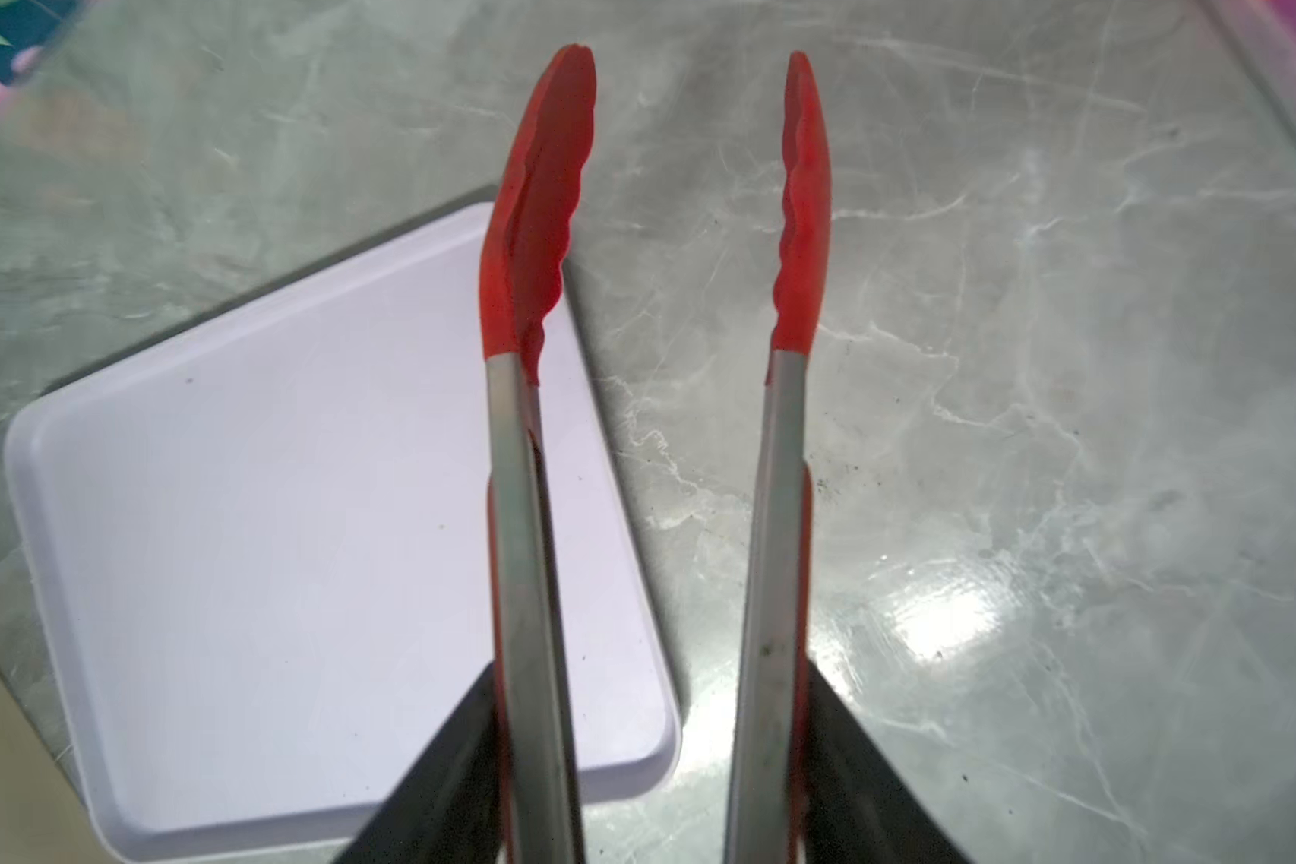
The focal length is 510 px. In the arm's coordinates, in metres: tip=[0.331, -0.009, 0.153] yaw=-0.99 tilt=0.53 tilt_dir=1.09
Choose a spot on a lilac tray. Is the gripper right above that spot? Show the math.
Lilac tray: pixel (279, 504)
Where the gripper would land: (726, 508)
Gap right in the image ≈ -0.244 m
Gap up in the image ≈ -0.011 m
Image right, in the arm's axes = (cos(yaw), sin(yaw)) = (cos(-0.99), sin(-0.99)) = (0.549, -0.836)
Image up, in the arm's axes = (-sin(yaw), cos(yaw)) = (0.836, 0.549)
Move = gap right * image right + gap up * image up = -0.244 * (0.549, -0.836) + (-0.011) * (0.836, 0.549) = (-0.143, 0.198) m
New position = tip + move = (0.331, -0.009) + (-0.143, 0.198) = (0.188, 0.189) m
Distance to move = sqrt((-0.143)^2 + 0.198^2) = 0.244 m
Lined up (within 0.02 m)? 0.244 >= 0.02, so no
